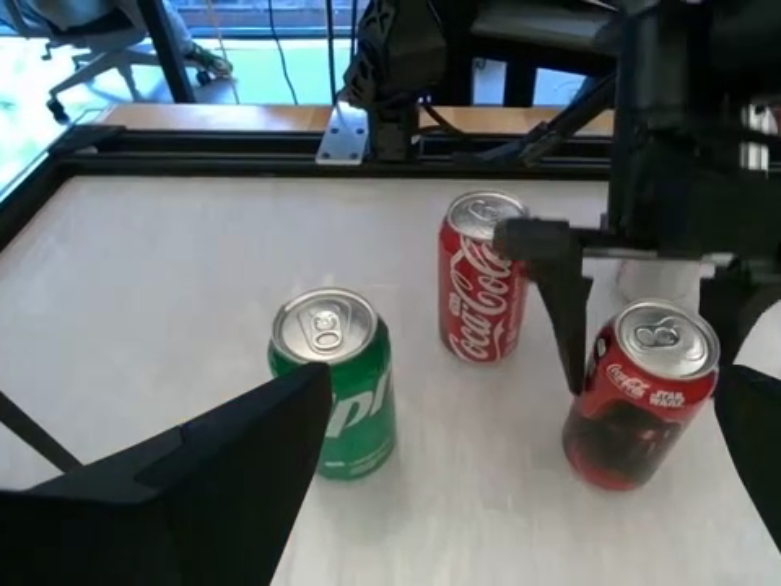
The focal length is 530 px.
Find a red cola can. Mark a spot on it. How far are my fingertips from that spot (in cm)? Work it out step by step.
Where the fingertips would meet: at (506, 390), depth: about 11.0 cm
Red cola can: at (650, 388), depth: about 25.9 cm
Ahead = object depth - fingertip depth = 25.9 - 11.0 = 14.9 cm
Right of the fingertips: about 8.5 cm
Down from the fingertips: about 2.5 cm
Total distance = sqrt(ahead^2 + right^2 + down^2) = sqrt(14.9^2 + 8.5^2 + 2.5^2) = 17.3 cm
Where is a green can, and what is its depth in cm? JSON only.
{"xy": [327, 327], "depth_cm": 26.8}
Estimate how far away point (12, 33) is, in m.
2.711
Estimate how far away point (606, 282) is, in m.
0.474
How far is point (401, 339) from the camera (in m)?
0.422
